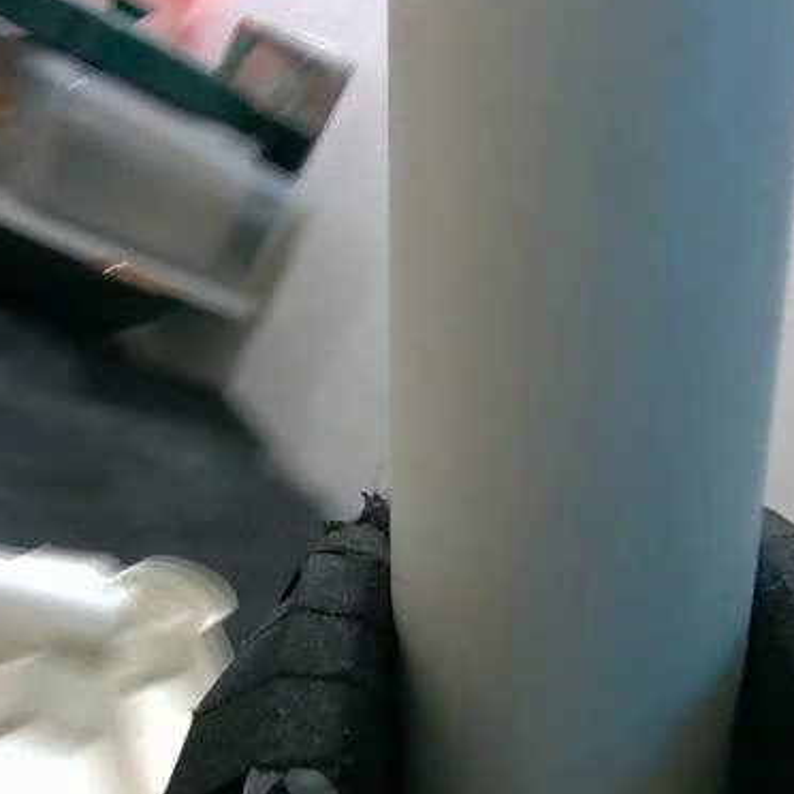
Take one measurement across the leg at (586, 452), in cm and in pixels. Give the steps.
Real span ≈ 2.9 cm
Endpoints: (391, 452), (765, 452)
Span in the image = 765 - 391 = 374 px
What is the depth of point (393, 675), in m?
0.075
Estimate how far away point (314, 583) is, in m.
0.076
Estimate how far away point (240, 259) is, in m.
0.953
